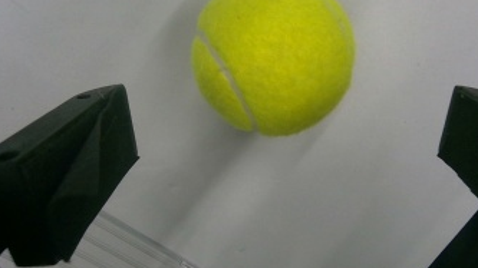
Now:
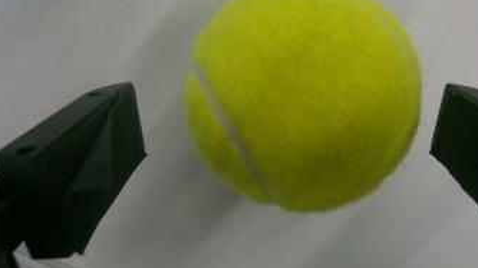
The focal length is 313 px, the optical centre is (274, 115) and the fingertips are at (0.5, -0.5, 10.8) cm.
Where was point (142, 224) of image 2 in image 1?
[163, 175]
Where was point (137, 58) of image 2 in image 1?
[154, 42]
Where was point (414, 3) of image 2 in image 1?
out of view
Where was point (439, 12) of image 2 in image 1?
[383, 2]
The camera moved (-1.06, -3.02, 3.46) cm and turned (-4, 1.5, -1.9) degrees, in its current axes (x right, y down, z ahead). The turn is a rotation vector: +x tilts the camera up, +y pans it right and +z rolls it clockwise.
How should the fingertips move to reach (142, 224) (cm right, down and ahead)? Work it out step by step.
In image 1: (163, 175)
Lens distortion: small
Without the rotation = (163, 175) rotated by (4, -1.5, 1.9) degrees = (153, 149)
Parallax in y = 149 - 224 = -75 px
Pixels from centre = 149 - 115 = 34 px
Depth = (focal length * move down - pixels from centre * move ahead) / parallax = (313 * (-3.02) - 34 * 3.46) / (-75) = (-945.26 - 117.64) / (-75) = -1062.9 / (-75) = 14.2 cm
Right of the camera = (x - centre x) * depth / focal length = (142 - 274) * 14.2 / 313 = -6.0 cm
Down from the camera = (y - centre y) * depth / focal length = (224 - 115) * 14.2 / 313 = 4.9 cm
From the fingertips = (right, down, depth) - fingertips = (-6.0, 4.9, 14.2) - (0.5, -0.5, 10.8) = (-6.5, 5.4, 3.4) cm
Is that point where the fingertips would close? no
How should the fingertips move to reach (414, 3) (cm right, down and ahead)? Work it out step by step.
In image 1: out of view, so can't triangulate
Depth ~ 12.6 cm
Right of the camera = (x - centre x) * depth / focal length = (414 - 274) * 12.6 / 313 = 5.6 cm
Down from the camera = (y - centre y) * depth / focal length = (3 - 115) * 12.6 / 313 = -4.5 cm
From the fingertips = (right, down, depth) - fingertips = (5.6, -4.5, 12.6) - (0.5, -0.5, 10.8) = (5.1, -4.0, 1.8) cm
Is that point where the fingertips would close? no
